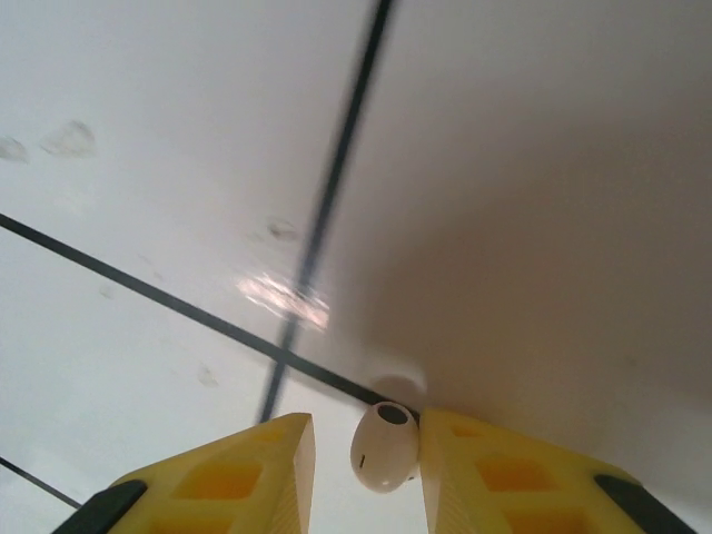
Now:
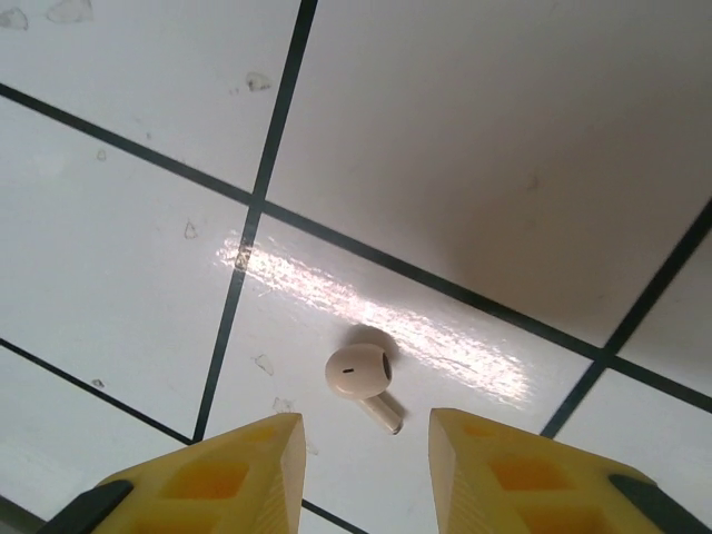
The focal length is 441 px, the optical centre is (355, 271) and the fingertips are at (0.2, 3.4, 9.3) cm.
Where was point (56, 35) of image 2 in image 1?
[56, 168]
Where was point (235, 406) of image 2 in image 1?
out of view
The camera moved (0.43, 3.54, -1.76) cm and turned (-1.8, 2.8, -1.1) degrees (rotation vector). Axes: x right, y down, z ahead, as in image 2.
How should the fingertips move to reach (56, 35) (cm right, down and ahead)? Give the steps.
Match in image 1: (56, 168)
Lens distortion: small
Without the rotation = (56, 168) rotated by (1.8, -2.8, 1.1) degrees = (23, 143)
Parallax in y = 143 - 35 = 108 px
Pixels from centre = 143 - 271 = -128 px
Depth = (focal length × move down - pixels from centre × move ahead) / parallax = (441 × 3.54 - (-128) × (-1.76)) / 108 = (1561.14 - 225.28) / 108 = 1335.86 / 108 = 12.4 cm
Right of the camera = (x - centre x) × depth / focal length = (56 - 355) × 12.4 / 441 = -8.4 cm
Down from the camera = (y - centre y) × depth / focal length = (35 - 271) × 12.4 / 441 = -6.6 cm
Offset = (right, down, depth) - fingertips = (-8.4, -6.6, 12.4) - (0.2, 3.4, 9.3) = (-8.6, -10.0, 3.1) cm
Would the fingertips close on that exact spot? no
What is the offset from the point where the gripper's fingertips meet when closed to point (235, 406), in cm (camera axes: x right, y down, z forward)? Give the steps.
Match in image 1: out of view, so can't triangulate
Depth ≈ 15.1 cm
Right of the camera = (x - centre x) × depth / focal length = (235 - 355) × 15.1 / 441 = -4.1 cm
Down from the camera = (y - centre y) × depth / focal length = (406 - 271) × 15.1 / 441 = 4.6 cm
Offset = (right, down, depth) - fingertips = (-4.1, 4.6, 15.1) - (0.2, 3.4, 9.3) = (-4.3, 1.2, 5.8) cm
Would the fingertips close on that exact spot? no
